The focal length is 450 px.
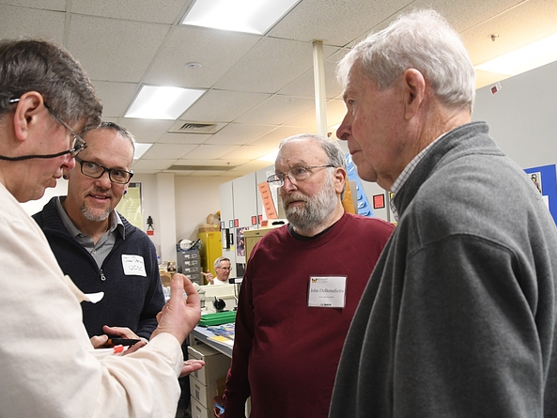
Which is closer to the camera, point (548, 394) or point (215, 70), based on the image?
point (548, 394)

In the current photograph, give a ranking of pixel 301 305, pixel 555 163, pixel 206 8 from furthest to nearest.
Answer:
1. pixel 206 8
2. pixel 555 163
3. pixel 301 305

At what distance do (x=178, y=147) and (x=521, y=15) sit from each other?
519cm

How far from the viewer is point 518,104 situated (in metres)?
2.71

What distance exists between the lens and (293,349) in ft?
4.63

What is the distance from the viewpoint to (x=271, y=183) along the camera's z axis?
2.17 metres

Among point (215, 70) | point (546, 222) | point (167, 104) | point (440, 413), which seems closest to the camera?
point (440, 413)

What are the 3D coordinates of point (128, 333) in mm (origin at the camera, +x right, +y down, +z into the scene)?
(-495, 412, 1476)

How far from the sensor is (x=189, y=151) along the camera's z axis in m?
7.59

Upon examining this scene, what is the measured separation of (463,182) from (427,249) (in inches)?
4.4

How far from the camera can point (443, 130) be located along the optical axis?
2.70 feet

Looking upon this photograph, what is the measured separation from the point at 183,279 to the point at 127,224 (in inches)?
33.2

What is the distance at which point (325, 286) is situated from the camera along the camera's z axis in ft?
4.82

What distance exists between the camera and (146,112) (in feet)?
17.4

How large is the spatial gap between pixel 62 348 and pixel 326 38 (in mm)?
3374

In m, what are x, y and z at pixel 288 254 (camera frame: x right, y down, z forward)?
(0.04, 0.16, 1.61)

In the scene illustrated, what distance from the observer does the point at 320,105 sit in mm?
3731

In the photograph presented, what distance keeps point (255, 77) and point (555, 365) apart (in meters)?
3.95

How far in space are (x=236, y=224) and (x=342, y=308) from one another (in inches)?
223

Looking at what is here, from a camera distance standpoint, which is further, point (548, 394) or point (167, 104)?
point (167, 104)

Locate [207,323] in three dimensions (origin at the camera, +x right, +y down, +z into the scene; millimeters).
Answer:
(-495, 794, 3110)

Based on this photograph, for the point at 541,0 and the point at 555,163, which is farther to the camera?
the point at 541,0

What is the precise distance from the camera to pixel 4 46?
0.88m
